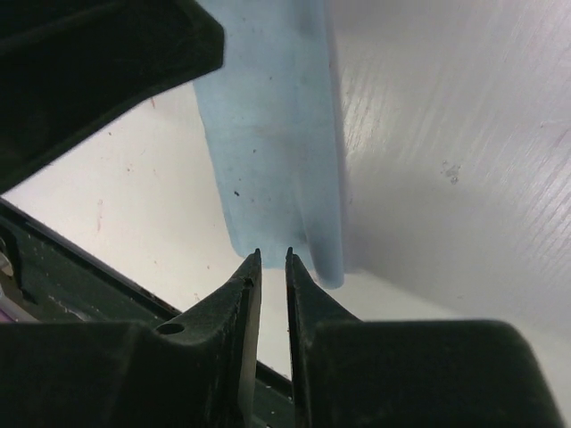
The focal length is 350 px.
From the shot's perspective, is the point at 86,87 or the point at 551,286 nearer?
the point at 86,87

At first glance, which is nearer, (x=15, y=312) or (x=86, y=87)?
(x=86, y=87)

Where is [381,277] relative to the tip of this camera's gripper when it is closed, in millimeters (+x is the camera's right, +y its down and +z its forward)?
(48, 8, 7)

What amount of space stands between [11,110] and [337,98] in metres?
0.10

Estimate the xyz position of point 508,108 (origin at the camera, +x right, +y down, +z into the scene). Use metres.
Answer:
(0.069, -0.034, 0.109)

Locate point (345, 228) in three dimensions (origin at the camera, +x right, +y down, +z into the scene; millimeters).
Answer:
(25, 6, 154)

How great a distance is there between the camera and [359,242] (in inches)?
6.06

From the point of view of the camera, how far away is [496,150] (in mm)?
115

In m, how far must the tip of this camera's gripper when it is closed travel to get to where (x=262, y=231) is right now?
0.03

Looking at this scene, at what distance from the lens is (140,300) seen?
0.865 ft

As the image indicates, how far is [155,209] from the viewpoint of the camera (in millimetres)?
210

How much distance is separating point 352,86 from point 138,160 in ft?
0.43

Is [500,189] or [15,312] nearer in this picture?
[500,189]

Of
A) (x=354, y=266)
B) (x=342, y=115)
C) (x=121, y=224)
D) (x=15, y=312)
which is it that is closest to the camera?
(x=342, y=115)

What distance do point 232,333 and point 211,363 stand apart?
22mm

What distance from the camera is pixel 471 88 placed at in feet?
0.36

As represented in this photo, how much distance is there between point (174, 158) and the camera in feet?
0.61

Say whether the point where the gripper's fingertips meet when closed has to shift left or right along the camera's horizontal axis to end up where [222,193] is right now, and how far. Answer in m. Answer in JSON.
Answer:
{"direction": "left", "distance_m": 0.027}

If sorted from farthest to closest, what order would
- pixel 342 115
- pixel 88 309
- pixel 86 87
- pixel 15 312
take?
pixel 15 312 → pixel 88 309 → pixel 342 115 → pixel 86 87

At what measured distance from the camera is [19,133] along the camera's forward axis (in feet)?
0.23

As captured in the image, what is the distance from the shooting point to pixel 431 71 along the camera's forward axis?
0.375 feet

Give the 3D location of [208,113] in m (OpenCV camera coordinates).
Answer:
(-0.037, -0.048, 0.163)

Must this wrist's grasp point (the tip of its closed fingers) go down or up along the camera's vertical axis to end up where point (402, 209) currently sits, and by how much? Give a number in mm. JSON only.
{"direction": "up", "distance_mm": 22}

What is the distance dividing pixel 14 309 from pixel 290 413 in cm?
35.7

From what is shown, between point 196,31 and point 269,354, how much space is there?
0.18 metres

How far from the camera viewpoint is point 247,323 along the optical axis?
96 millimetres

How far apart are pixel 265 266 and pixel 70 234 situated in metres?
0.18
